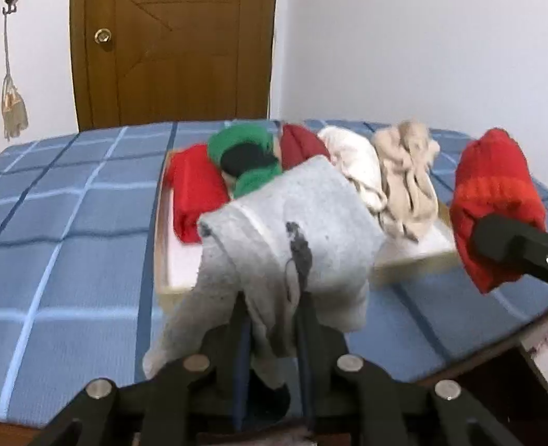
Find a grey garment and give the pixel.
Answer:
[288, 246]

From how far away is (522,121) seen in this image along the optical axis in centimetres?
56.9

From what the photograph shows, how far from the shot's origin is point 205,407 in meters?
0.06

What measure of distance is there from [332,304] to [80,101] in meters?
1.28

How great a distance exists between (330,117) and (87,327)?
3.949ft

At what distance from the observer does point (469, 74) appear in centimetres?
66.7

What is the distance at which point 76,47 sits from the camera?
0.89 metres

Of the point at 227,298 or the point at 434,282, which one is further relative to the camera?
the point at 434,282

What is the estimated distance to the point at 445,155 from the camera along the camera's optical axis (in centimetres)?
53.3

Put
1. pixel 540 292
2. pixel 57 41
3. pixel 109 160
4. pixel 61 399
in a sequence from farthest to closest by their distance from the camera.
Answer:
pixel 57 41 > pixel 109 160 > pixel 540 292 > pixel 61 399

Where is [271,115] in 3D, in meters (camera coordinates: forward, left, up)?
(1.496, 0.013, 0.520)

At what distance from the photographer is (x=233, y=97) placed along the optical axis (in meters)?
1.34

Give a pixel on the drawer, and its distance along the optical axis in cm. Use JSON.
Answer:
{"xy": [413, 262], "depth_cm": 24.9}

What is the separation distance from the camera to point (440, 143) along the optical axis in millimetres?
599

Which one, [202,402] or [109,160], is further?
[109,160]

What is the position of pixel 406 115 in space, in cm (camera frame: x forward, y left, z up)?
(91.0, -41.8, 33.8)

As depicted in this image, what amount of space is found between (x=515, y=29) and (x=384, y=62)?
0.48m

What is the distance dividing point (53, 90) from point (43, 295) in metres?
1.12

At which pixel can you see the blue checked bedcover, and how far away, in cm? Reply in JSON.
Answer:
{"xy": [22, 256], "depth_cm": 23.6}

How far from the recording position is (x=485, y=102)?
0.65 m
